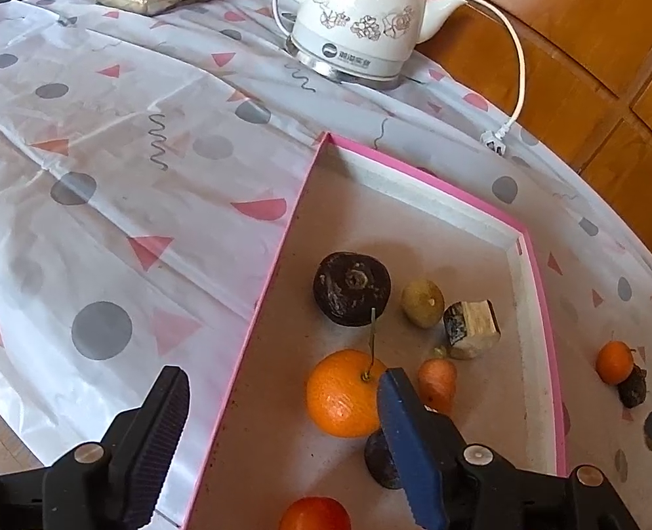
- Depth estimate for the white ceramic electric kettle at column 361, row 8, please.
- around 37.2 cm
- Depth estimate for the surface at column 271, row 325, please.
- around 20.4 cm
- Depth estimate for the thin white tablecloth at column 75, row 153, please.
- around 23.0 cm
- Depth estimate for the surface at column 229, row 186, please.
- around 26.1 cm
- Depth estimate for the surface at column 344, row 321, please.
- around 20.8 cm
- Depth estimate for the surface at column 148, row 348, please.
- around 17.4 cm
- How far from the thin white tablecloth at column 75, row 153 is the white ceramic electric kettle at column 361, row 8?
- around 32.4 cm
